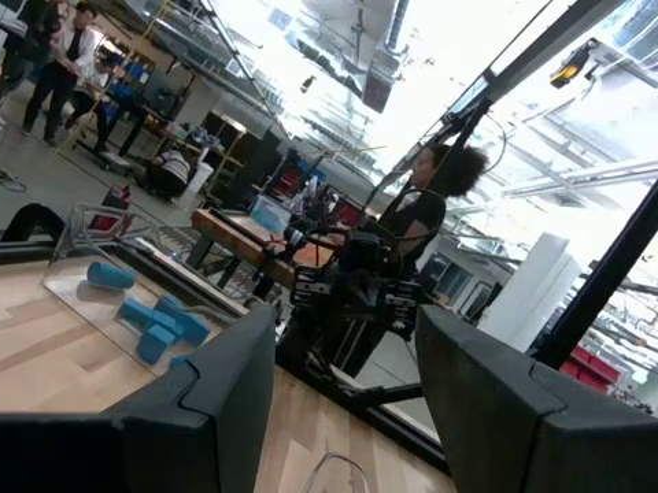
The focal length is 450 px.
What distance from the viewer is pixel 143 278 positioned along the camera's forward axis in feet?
2.45

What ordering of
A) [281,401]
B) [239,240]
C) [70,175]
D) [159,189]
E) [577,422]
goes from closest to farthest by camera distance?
1. [577,422]
2. [281,401]
3. [239,240]
4. [70,175]
5. [159,189]

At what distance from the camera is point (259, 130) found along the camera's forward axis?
518.3 cm

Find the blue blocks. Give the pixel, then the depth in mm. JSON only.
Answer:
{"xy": [154, 319], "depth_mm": 564}

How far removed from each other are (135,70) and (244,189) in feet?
6.11

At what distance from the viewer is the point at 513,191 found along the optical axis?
4739 mm

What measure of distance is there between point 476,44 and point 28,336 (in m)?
4.10

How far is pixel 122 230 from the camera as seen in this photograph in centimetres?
69.9

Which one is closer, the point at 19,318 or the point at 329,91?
the point at 19,318

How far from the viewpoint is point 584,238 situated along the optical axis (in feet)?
14.28

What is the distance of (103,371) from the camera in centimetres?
44.5

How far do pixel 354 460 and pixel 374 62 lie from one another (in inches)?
181.96

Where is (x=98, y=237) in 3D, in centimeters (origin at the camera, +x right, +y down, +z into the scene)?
(-33.9, -1.3, 63.4)

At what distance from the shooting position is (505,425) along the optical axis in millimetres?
70

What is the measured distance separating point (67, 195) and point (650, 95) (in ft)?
15.16

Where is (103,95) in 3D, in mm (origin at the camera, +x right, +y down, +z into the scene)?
(-2464, -1653, 4728)

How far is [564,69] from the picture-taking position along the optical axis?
10.753 feet

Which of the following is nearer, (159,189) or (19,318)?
(19,318)
